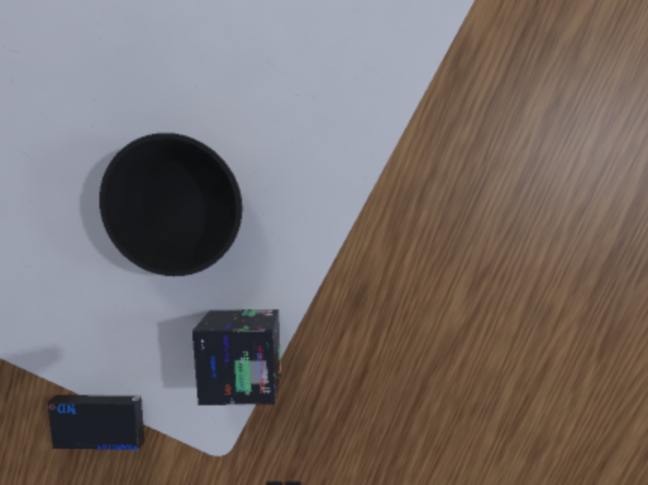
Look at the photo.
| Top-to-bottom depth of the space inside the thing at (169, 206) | 4.4 cm |
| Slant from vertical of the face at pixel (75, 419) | 90 degrees |
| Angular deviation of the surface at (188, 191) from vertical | 90 degrees |
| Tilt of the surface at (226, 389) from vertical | 90 degrees |
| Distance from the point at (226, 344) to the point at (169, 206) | 13.1 cm |
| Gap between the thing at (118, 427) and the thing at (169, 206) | 13.4 cm |
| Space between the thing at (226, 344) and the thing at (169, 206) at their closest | 4.1 cm |
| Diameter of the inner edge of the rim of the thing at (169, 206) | 10.0 cm |
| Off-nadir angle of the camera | 7 degrees |
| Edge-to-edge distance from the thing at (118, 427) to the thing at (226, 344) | 7.3 cm |
